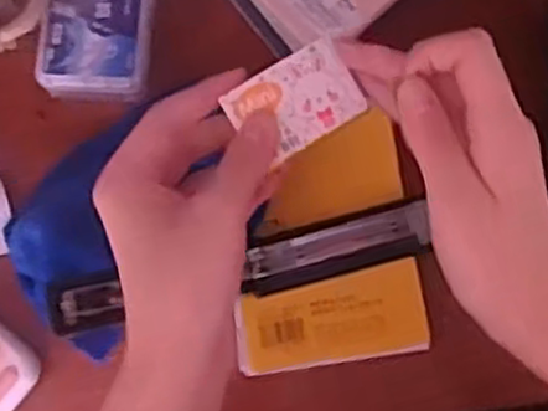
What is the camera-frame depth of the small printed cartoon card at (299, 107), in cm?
39.4
